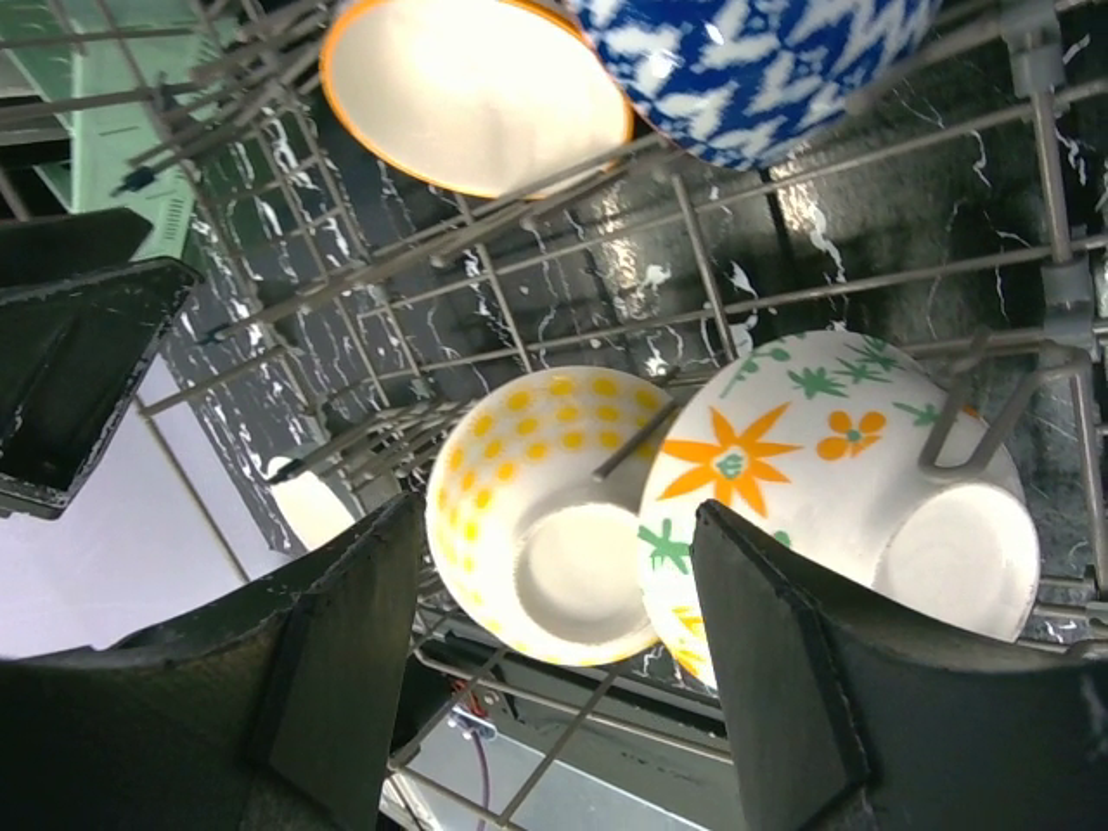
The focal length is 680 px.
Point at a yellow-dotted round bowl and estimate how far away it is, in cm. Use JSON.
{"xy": [532, 541], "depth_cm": 22.1}
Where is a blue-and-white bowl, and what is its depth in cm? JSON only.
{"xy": [736, 78], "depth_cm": 13.5}
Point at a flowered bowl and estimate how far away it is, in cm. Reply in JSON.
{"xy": [805, 437], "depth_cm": 16.9}
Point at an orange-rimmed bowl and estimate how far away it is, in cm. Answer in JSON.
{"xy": [482, 96], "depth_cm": 27.7}
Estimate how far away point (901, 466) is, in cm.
16.1
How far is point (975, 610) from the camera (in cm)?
17.0
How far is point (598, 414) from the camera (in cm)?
23.7
